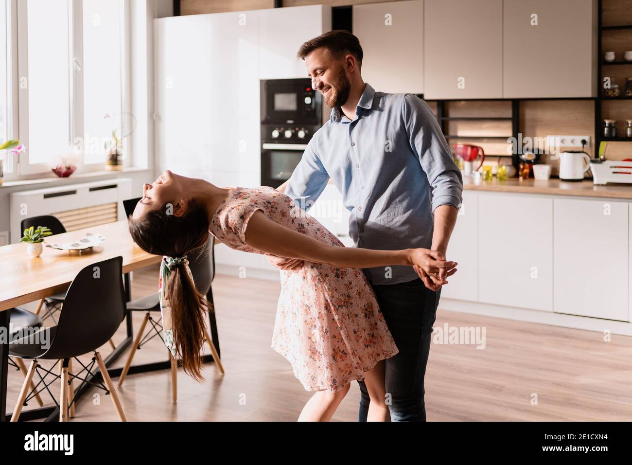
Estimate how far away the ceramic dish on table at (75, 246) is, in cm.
312.6
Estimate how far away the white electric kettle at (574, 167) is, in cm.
445.7
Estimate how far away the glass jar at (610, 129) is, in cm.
448.4
